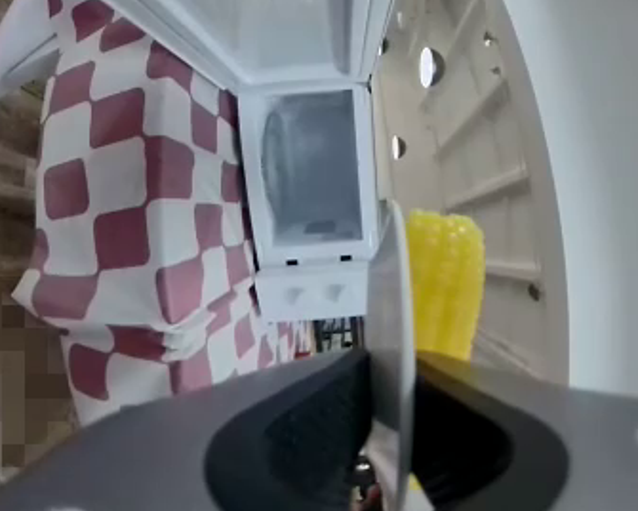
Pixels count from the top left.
Q1. Along the viewing direction, how far away is the spot at pixel column 313, row 115? Give it in centimeters.
A1. 48.6cm

Q2. If you measured from the camera, would the spot at pixel column 635, row 231 or the spot at pixel column 360, row 304 be closer?
A2. The spot at pixel column 360, row 304

Q3. Distance of the spot at pixel column 444, row 191 from camera < 1200cm? Reply YES or NO.
A3. YES

Q4. Distance of the spot at pixel column 616, row 79 from the lens? Give it in centimeters.
A4. 111.4cm

